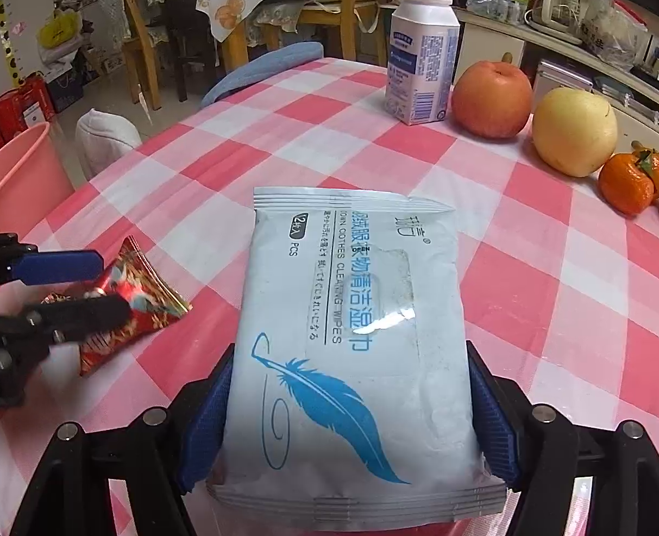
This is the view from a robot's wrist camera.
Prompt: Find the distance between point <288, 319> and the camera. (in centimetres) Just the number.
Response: 10.9

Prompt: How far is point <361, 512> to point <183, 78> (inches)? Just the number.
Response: 73.9

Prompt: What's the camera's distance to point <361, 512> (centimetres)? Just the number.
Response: 7.8

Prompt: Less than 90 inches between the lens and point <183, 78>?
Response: yes

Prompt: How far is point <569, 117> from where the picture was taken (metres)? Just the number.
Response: 0.194

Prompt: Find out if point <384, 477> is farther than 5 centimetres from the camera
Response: yes

